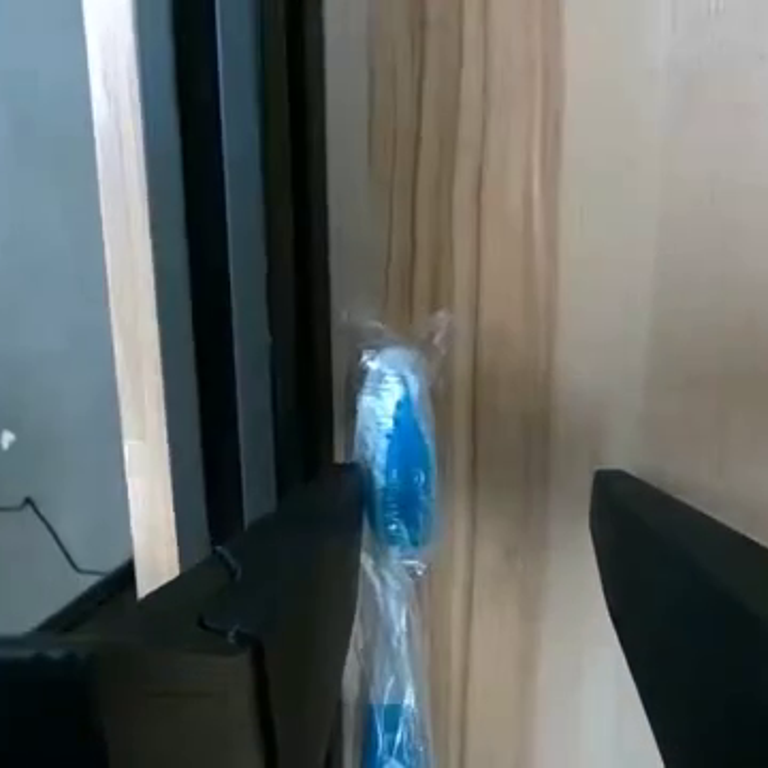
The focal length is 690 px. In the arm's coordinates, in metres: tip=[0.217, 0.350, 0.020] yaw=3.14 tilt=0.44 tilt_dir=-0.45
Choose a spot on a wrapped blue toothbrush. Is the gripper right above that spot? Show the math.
Wrapped blue toothbrush: pixel (400, 461)
Spot straight below the gripper: (496, 501)
Offset right in the image ≈ -0.011 m
Offset up in the image ≈ 0.009 m
Image right, in the arm's axes = (cos(yaw), sin(yaw)) = (cos(3.14), sin(3.14)) = (-1.000, 0.002)
Image up, in the arm's axes = (-sin(yaw), cos(yaw)) = (-0.002, -1.000)
Move = offset right × image right + offset up × image up = -0.011 × (-1.000, 0.002) + 0.009 × (-0.002, -1.000) = (0.011, -0.009) m
Target = tip + move = (0.217, 0.350) + (0.011, -0.009) = (0.228, 0.341) m
Length of the move = √(0.011² + (-0.009)²) = 0.014 m
Lined up (within 0.02 m)? 0.014 < 0.02, so yes
